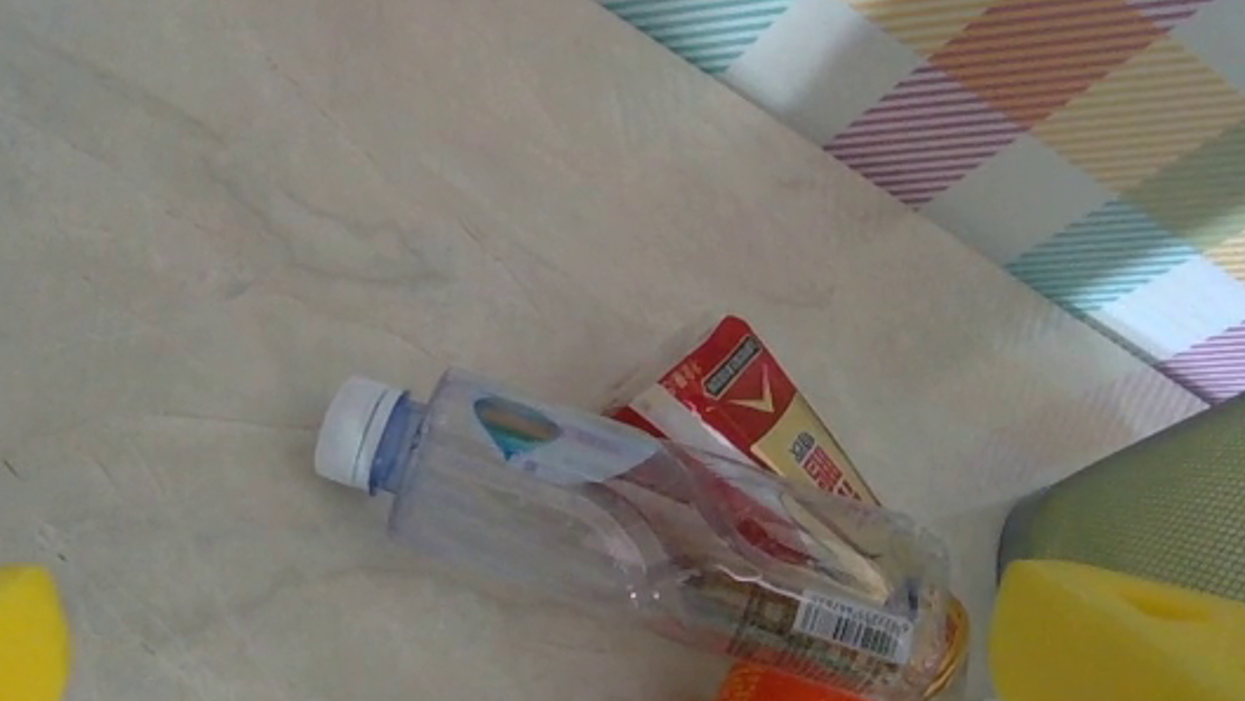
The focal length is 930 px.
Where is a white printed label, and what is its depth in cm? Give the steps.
Location: (857, 626)
Edge pixels: (800, 609), (910, 643)
Apparent span = √((910 - 800)² + (643 - 609)²) = 115 px
Real span ≈ 3.0 cm
Distance = focal length · real span / apparent span = 930 · 3.0 / 115 = 24.3 cm
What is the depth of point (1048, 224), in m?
0.61
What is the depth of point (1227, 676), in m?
0.07
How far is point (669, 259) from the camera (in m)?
0.44
